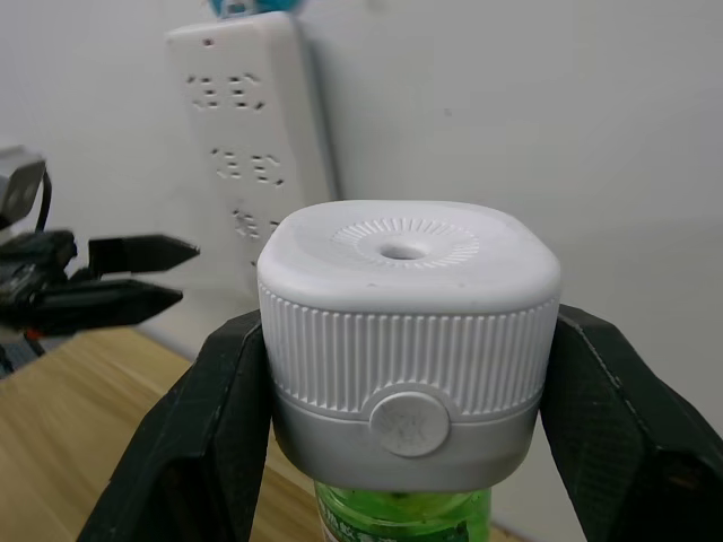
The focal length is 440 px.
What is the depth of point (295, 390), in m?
0.07
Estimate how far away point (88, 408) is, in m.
0.51
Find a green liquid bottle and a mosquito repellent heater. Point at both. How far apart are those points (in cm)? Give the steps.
Green liquid bottle: at (398, 514), depth ≈ 8.3 cm
Mosquito repellent heater: at (409, 328), depth ≈ 6.7 cm
Offset across the image ≈ 3.7 cm
Depth offset = 8.3 - 6.7 = 1.6 cm
Straight-line distance = √(offset across the image² + depth offset²) = √(3.7² + 1.6²) = 4.0 cm
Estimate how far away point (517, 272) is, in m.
0.07
